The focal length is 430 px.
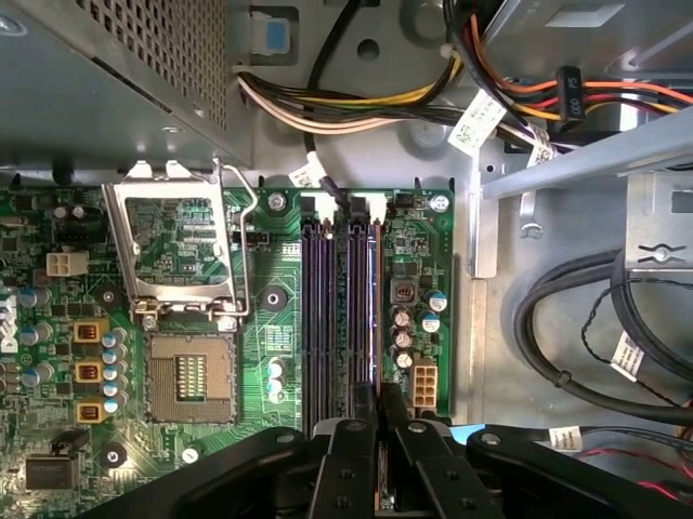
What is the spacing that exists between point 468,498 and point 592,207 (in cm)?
17.4

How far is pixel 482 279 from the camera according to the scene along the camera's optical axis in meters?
0.207

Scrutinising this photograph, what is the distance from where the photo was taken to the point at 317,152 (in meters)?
0.199

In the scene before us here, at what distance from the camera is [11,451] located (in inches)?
7.80

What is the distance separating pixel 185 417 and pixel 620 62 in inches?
9.29

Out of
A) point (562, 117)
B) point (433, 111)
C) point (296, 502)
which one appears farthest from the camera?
point (433, 111)

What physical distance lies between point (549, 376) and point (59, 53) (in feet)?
0.692

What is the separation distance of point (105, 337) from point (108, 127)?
10.4 centimetres

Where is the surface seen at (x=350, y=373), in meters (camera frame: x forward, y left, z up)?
(0.188, -0.001, -0.048)

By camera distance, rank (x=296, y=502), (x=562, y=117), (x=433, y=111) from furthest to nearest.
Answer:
(x=433, y=111), (x=562, y=117), (x=296, y=502)

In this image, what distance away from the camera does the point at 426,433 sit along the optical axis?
0.115 metres

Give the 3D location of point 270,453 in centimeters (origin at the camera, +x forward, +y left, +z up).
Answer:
(9.7, 1.8, -4.3)

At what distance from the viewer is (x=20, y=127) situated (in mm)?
122

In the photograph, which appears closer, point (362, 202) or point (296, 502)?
point (296, 502)

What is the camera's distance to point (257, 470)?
0.306 ft

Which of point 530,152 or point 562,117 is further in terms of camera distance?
point 530,152

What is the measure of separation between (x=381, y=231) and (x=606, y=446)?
0.510 ft

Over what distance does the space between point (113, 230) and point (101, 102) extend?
88mm

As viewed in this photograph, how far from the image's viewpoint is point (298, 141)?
198 millimetres

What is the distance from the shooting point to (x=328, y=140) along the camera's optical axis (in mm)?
198

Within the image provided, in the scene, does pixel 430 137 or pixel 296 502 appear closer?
pixel 296 502

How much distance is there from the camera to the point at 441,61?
7.75 inches

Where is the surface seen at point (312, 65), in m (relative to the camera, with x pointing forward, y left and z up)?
(0.196, 0.016, 0.092)
